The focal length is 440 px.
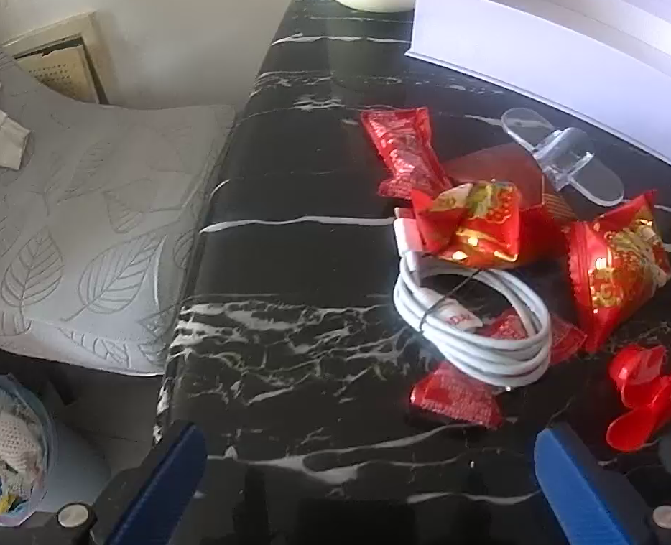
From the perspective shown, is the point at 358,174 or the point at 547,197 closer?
the point at 547,197

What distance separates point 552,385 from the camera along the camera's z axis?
0.149 m

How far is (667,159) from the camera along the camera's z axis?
0.716 ft

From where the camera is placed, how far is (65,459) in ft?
2.013

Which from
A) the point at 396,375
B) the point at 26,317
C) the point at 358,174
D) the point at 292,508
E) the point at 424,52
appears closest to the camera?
the point at 292,508

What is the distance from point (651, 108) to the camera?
7.96 inches

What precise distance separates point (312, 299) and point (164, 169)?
53.3 centimetres

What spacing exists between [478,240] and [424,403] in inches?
2.33

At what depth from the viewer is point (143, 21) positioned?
24.91 inches

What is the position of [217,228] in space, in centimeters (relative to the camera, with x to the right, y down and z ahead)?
(-5.4, -2.0, 19.7)

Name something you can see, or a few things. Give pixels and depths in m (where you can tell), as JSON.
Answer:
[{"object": "black marble table", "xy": [316, 424], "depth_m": 0.147}, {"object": "clear plastic clip", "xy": [567, 161]}, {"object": "red plastic fan blade", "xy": [650, 391], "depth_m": 0.123}, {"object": "bin", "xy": [3, 452]}, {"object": "coiled white cable", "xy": [478, 323]}, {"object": "open white box", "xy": [575, 43], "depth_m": 0.204}]

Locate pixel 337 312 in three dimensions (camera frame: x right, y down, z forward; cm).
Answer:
(0.1, 1.5, 17.0)

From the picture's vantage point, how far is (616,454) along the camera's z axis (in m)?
0.131

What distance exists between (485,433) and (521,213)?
3.04 inches

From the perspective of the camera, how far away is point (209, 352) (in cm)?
16.3

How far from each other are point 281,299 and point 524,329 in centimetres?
9.4

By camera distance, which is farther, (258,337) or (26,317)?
(26,317)

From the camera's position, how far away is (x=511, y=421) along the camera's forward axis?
0.143m
